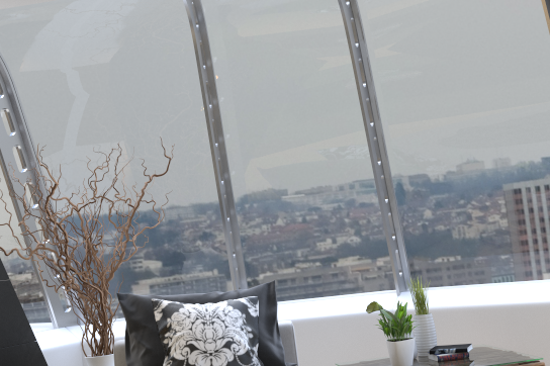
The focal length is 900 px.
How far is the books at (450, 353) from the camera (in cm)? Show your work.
Endpoints: (429, 351), (471, 349)
Real size ≈ 24.9 cm
Apparent size = √((471 − 429)² + (351 − 349)²) = 42 px
Distance from the camera = focal length × real size ÷ apparent size = 900 × 24.9 ÷ 42 = 533.6 cm
